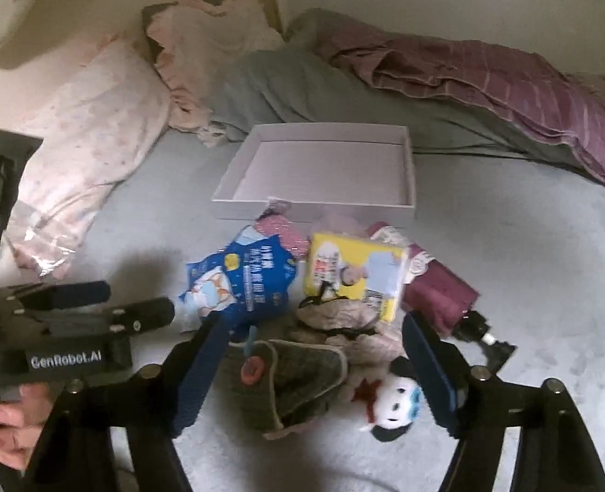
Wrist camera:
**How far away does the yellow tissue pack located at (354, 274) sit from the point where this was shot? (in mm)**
I'd estimate 258 millimeters.

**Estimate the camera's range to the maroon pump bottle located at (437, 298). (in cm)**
Estimated at 22.8 centimeters.

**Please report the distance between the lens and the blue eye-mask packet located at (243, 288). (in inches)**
The blue eye-mask packet located at (243, 288) sits about 11.4 inches away.

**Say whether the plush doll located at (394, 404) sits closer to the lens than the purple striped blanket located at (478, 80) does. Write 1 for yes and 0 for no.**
1

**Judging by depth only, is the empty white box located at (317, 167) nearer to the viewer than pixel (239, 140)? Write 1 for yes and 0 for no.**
1

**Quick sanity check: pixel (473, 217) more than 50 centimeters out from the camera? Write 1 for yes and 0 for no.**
0

